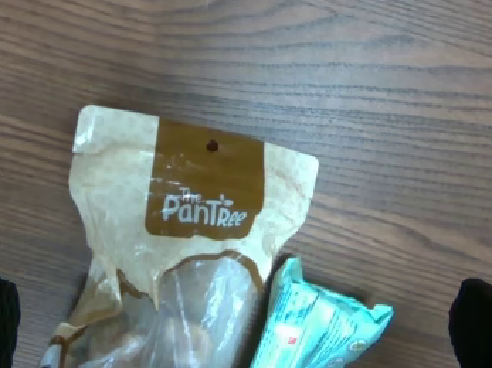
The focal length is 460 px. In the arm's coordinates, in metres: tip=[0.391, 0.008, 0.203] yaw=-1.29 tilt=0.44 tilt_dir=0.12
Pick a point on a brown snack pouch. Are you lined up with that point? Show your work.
Brown snack pouch: at (192, 193)
Where the gripper would land: (206, 192)
Offset right in the image ≈ -0.008 m
Offset up in the image ≈ 0.000 m
Image right, in the arm's axes = (cos(yaw), sin(yaw)) = (cos(-1.29), sin(-1.29)) = (0.277, -0.961)
Image up, in the arm's axes = (-sin(yaw), cos(yaw)) = (0.961, 0.277)
Move = offset right * image right + offset up * image up = -0.008 * (0.277, -0.961) + 0.000 * (0.961, 0.277) = (-0.002, 0.008) m
New position = tip + move = (0.391, 0.008) + (-0.002, 0.008) = (0.389, 0.016) m
Length of the move = sqrt((-0.002)^2 + 0.008^2) = 0.008 m
Lined up (within 0.02 m)? 0.008 < 0.02, so yes
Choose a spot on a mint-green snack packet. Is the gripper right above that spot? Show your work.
Mint-green snack packet: at (323, 327)
Where the gripper would land: (206, 192)
Offset right in the image ≈ 0.071 m
Offset up in the image ≈ -0.083 m
Image right, in the arm's axes = (cos(yaw), sin(yaw)) = (cos(-1.29), sin(-1.29)) = (0.277, -0.961)
Image up, in the arm's axes = (-sin(yaw), cos(yaw)) = (0.961, 0.277)
Move = offset right * image right + offset up * image up = 0.071 * (0.277, -0.961) + (-0.083) * (0.961, 0.277) = (-0.060, -0.091) m
New position = tip + move = (0.391, 0.008) + (-0.060, -0.091) = (0.331, -0.083) m
Length of the move = sqrt((-0.060)^2 + (-0.091)^2) = 0.109 m
Lined up (within 0.02 m)? 0.109 >= 0.02, so no
